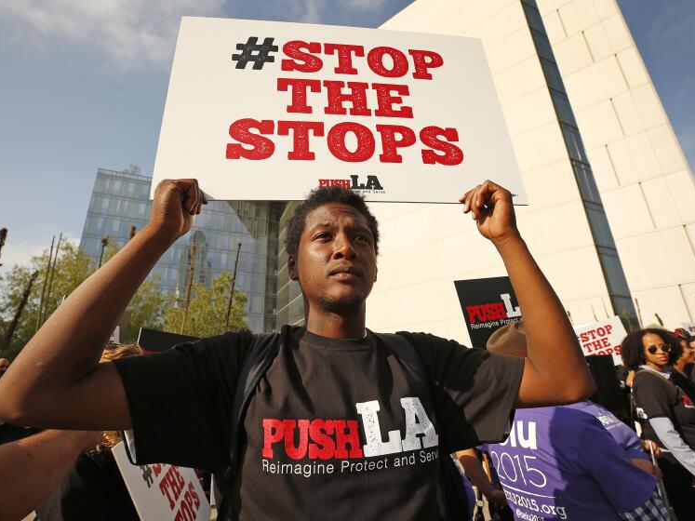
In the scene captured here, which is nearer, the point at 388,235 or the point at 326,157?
the point at 326,157

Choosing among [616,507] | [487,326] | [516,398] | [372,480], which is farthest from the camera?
[487,326]

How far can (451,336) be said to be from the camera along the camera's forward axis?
1845 centimetres

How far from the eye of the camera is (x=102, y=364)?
3.77 feet

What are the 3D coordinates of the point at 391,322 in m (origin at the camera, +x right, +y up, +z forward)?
(2.39, -3.41, 21.37)

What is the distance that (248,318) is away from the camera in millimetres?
51630

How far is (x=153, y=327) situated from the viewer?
97.0 feet

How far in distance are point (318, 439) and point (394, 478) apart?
0.85 feet

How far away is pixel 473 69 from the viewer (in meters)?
2.90

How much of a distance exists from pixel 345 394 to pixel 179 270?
184 ft

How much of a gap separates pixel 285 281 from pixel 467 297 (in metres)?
47.2

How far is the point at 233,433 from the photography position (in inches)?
47.6

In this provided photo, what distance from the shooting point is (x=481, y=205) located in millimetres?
1621

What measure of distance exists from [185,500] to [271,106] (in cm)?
245

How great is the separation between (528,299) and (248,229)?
2285 inches

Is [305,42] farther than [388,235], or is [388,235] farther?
[388,235]

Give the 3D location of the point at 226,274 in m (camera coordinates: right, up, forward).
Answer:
(-9.38, -1.11, 29.83)

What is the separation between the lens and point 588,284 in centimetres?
1583

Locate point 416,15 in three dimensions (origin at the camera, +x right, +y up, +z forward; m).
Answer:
(4.21, 15.07, 23.86)

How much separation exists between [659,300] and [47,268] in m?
32.8

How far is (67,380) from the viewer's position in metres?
1.05

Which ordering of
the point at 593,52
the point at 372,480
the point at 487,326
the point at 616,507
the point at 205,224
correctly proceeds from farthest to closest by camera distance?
1. the point at 205,224
2. the point at 593,52
3. the point at 487,326
4. the point at 616,507
5. the point at 372,480

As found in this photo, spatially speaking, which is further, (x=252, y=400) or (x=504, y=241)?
(x=504, y=241)
